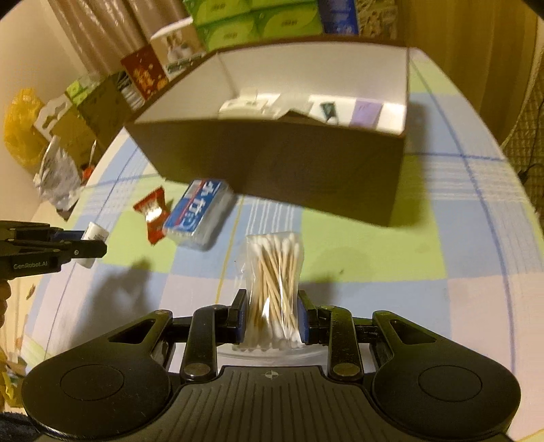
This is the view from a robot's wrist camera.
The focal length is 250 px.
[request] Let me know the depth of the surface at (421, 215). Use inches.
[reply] 9.2 in
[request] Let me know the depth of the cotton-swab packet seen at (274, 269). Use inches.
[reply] 5.3 in
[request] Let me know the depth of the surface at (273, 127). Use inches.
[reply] 7.4 in
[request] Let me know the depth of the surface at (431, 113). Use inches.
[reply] 12.2 in
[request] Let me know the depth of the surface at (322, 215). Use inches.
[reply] 10.4 in
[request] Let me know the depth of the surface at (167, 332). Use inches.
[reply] 3.1 in
